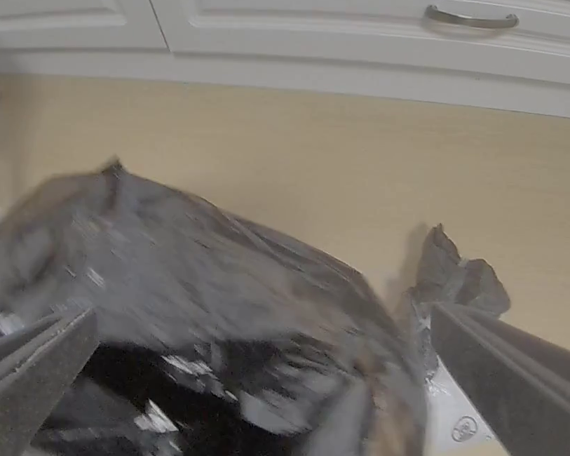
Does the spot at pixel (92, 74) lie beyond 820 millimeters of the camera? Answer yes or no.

No

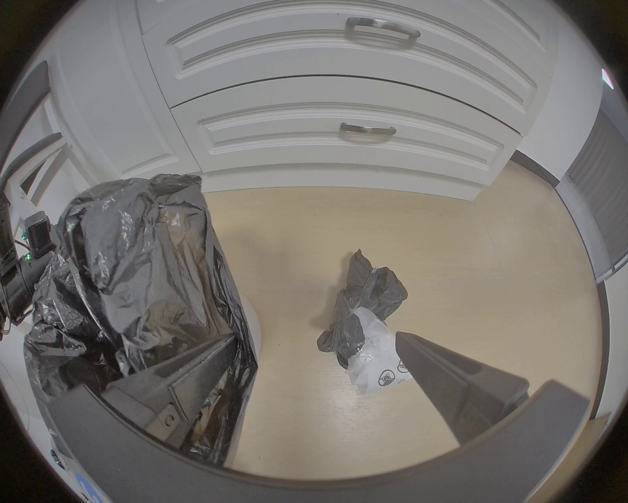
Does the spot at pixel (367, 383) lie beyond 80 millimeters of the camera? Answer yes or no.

Yes

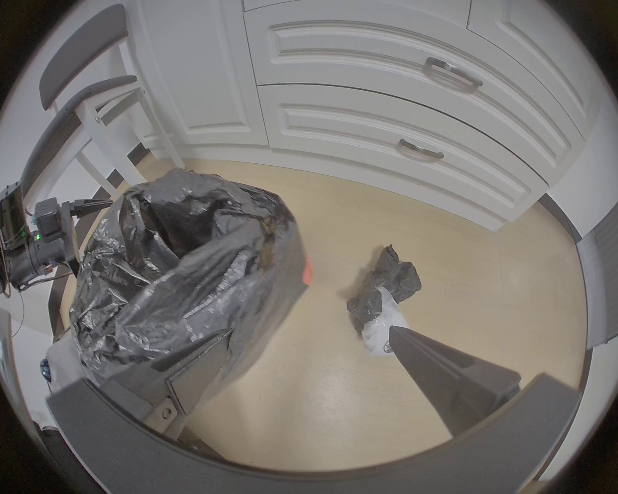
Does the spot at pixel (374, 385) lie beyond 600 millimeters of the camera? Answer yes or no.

No

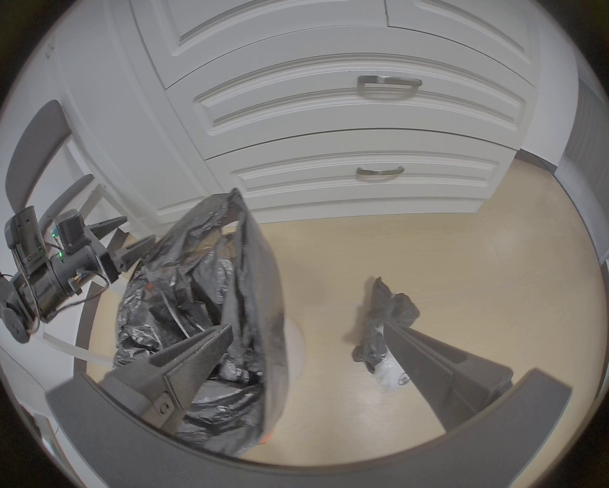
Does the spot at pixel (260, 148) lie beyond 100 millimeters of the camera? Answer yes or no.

Yes

